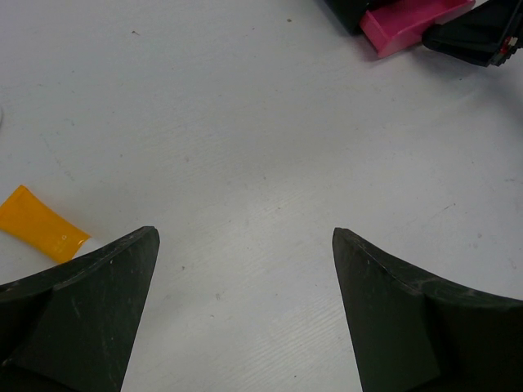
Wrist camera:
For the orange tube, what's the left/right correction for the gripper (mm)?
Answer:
left: 209 millimeters
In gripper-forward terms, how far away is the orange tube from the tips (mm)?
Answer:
~91 millimeters
